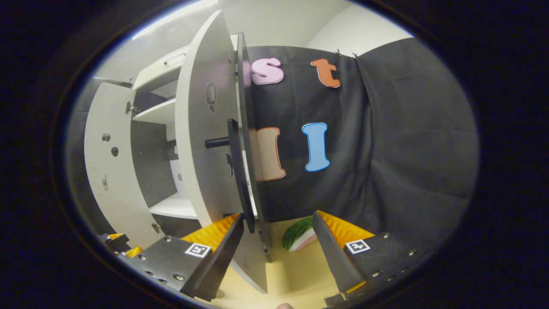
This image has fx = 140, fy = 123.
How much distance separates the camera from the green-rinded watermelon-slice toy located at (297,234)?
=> Depth: 0.509 m.
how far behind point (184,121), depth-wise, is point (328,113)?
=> Roughly 0.615 m farther from the camera.
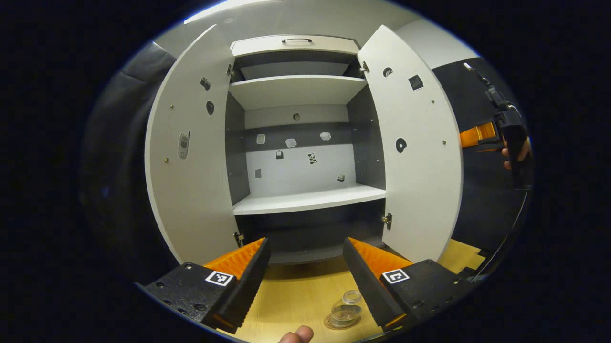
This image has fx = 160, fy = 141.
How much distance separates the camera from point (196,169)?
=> Depth: 0.223 m.
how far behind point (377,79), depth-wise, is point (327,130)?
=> Roughly 0.323 m farther from the camera.
